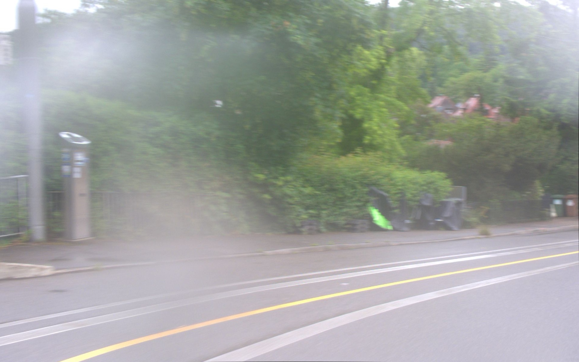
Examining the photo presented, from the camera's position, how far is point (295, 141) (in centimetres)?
2390

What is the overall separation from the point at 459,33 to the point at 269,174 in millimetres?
17363

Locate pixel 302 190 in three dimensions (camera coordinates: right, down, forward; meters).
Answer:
(0.33, 0.29, 23.20)

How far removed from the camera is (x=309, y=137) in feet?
78.6

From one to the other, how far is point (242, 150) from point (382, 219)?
7.01 meters

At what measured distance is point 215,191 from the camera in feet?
69.5

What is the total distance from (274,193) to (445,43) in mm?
17367

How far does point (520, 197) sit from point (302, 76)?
66.6ft

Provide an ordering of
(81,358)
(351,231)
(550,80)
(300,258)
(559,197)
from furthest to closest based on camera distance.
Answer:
(550,80) → (559,197) → (351,231) → (300,258) → (81,358)

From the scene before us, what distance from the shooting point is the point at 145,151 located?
19.1 meters

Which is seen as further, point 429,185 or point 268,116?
point 429,185

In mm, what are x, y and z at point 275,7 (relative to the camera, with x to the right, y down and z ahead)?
(-270, -3646, 22306)

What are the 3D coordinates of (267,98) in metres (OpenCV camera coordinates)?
(-0.43, -1.69, 22.34)

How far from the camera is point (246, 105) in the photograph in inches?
880

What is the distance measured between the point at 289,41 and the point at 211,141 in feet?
8.65

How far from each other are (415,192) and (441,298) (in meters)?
17.4

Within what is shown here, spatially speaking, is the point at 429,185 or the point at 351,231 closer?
the point at 351,231

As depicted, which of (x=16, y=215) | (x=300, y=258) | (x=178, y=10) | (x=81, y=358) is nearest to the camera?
(x=81, y=358)

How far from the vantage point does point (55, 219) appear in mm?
16926

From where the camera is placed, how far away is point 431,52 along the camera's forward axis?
3731 cm

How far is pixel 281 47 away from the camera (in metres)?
21.7

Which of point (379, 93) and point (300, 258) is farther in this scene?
point (379, 93)

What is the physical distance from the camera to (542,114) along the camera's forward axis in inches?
1906
